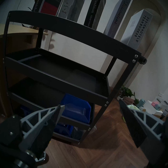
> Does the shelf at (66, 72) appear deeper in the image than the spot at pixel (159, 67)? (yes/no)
no
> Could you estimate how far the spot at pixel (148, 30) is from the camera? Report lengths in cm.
Around 137.7 centimeters.
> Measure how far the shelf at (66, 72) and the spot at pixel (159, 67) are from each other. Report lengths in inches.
Roughly 77.8 inches in a straight line.
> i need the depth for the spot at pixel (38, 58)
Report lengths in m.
0.655 meters from the camera.
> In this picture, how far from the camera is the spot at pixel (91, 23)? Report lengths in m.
That's 0.302 meters.
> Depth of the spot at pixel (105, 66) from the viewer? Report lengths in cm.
Close to 180.2 centimeters.
